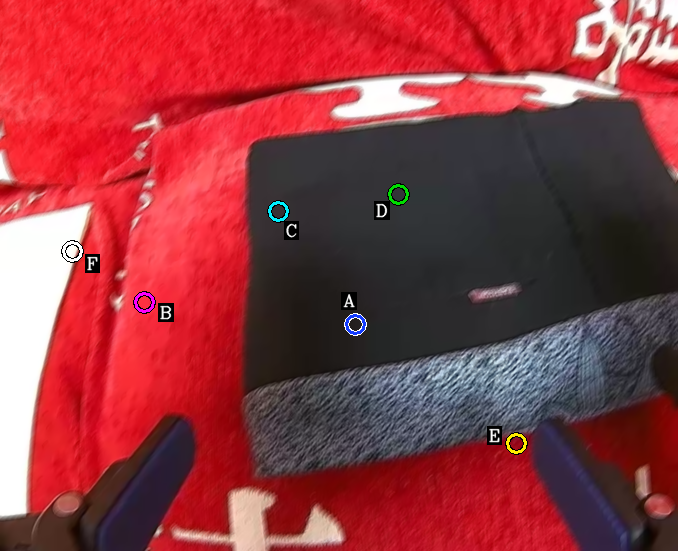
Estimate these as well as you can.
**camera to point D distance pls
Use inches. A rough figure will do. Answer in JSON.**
{"answer_in": 8}

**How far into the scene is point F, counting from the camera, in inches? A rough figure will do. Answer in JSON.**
{"answer_in": 13}

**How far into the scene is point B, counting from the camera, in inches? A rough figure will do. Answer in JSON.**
{"answer_in": 11}

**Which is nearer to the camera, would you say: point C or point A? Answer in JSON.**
{"answer": "point A"}

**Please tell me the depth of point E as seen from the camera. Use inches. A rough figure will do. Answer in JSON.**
{"answer_in": 7}

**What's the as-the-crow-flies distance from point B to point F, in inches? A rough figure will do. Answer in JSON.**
{"answer_in": 5}

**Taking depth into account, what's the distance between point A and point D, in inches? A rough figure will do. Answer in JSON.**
{"answer_in": 3}

